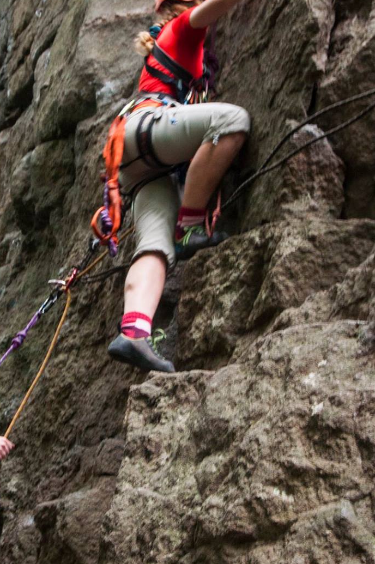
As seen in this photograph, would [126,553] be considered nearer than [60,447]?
Yes

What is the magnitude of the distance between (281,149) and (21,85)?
4600 mm

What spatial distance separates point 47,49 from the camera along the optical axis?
302 inches

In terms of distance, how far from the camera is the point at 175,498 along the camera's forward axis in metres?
3.14

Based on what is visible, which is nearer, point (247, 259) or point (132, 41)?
point (247, 259)

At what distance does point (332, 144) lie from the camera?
12.9 ft

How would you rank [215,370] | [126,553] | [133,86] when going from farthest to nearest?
[133,86]
[215,370]
[126,553]

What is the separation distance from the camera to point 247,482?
9.45 ft

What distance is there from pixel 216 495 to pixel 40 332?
295cm

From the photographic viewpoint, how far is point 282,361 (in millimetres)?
3110

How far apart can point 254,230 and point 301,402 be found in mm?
1154

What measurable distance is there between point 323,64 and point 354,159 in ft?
1.57

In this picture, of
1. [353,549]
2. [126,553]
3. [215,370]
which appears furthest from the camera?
[215,370]

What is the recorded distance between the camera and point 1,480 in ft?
16.5

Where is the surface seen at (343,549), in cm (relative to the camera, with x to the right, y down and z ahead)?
(41, 71, 255)

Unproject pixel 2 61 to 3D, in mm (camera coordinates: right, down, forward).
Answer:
(-1828, -2176, 9309)

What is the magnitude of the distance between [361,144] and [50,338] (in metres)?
2.44

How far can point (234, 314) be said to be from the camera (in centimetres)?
385

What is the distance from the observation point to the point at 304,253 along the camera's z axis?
143 inches

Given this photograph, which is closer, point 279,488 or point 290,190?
point 279,488

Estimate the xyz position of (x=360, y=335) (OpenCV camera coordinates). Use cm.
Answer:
(53, 16, 296)

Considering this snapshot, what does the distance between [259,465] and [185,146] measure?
193 centimetres

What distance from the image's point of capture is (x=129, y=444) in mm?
3471
